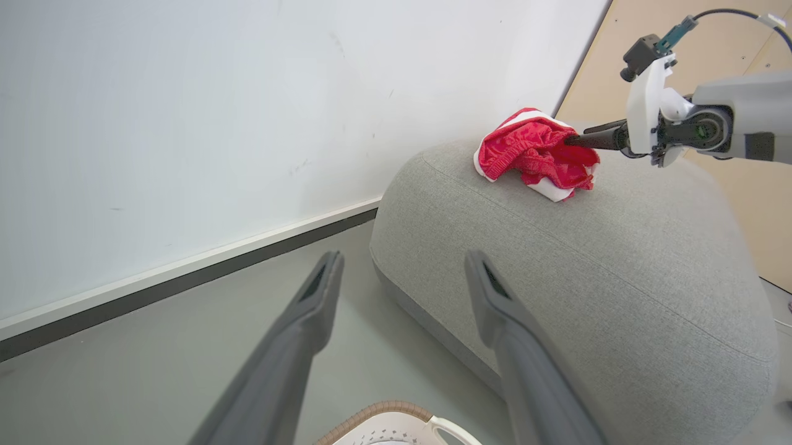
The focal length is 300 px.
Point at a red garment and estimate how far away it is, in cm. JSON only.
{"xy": [526, 155], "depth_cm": 39.3}
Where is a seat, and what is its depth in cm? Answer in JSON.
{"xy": [556, 277], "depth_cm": 36.3}
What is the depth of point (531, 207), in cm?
40.1
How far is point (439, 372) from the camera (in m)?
0.55
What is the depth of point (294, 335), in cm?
7.3
